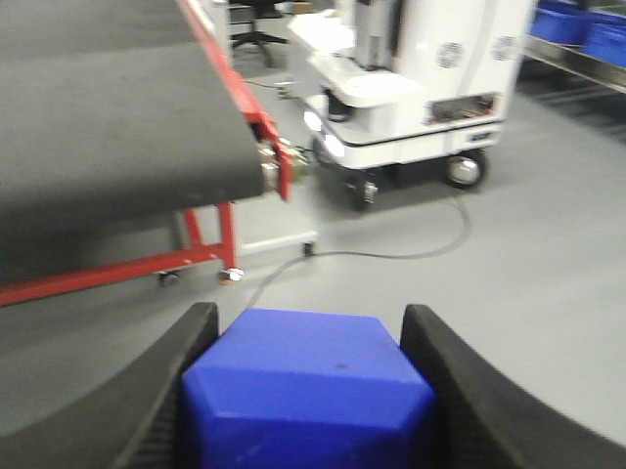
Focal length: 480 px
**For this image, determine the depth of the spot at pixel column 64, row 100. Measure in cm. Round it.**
About 93 cm.

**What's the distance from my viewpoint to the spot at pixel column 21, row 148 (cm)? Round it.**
It's 77 cm away.

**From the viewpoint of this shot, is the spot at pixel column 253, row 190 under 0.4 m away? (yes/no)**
no

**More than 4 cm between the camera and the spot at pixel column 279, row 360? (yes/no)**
yes

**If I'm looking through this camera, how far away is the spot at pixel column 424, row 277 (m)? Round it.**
Estimated at 1.68 m.

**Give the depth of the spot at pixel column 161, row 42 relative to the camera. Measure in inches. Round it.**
I'd say 51 in.

